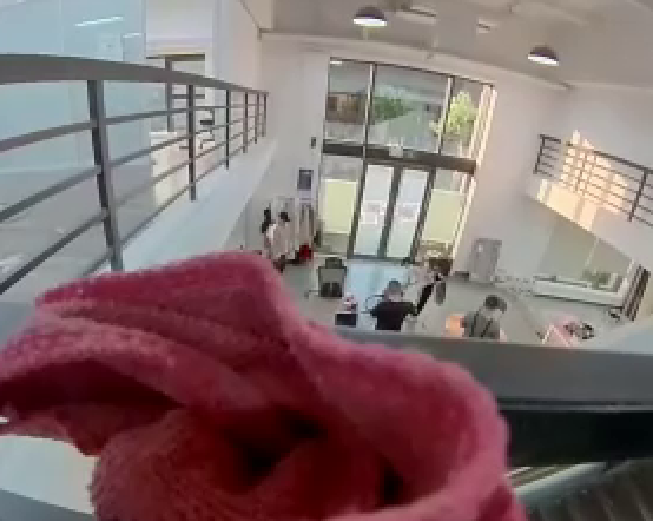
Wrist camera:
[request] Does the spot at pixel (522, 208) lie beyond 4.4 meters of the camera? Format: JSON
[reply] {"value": true}
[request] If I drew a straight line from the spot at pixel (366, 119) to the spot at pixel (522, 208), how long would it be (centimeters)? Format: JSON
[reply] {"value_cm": 389.5}
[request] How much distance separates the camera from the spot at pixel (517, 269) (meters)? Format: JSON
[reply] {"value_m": 8.237}
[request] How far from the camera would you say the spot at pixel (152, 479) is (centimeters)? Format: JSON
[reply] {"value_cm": 7.0}
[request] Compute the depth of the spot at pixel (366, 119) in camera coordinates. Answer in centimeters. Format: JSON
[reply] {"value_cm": 696.4}
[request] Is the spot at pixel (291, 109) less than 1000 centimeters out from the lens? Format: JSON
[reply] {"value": true}
